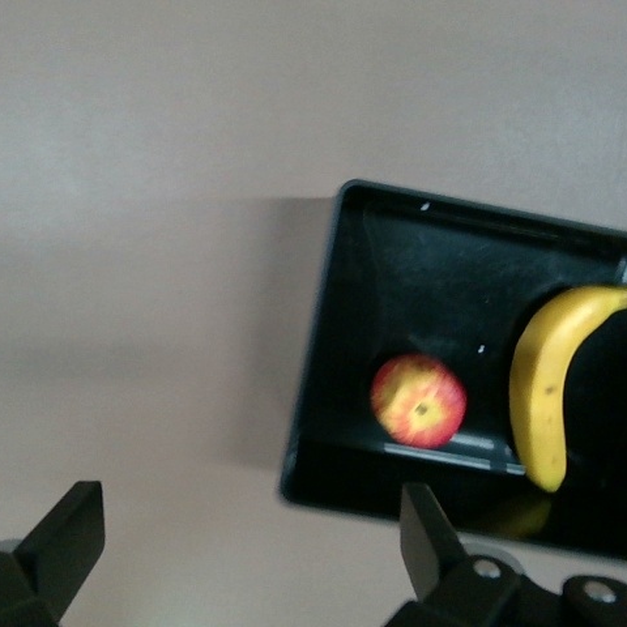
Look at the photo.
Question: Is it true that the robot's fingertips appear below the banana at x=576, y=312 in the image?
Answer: Yes

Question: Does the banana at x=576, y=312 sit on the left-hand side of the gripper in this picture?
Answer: No

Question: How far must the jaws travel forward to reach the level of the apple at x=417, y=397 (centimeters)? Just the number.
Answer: 22.6

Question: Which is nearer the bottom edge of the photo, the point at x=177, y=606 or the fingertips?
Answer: The point at x=177, y=606

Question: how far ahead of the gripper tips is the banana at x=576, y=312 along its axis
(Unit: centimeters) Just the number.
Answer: 24.0

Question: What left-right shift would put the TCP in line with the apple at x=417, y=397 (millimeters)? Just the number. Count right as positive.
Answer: +113

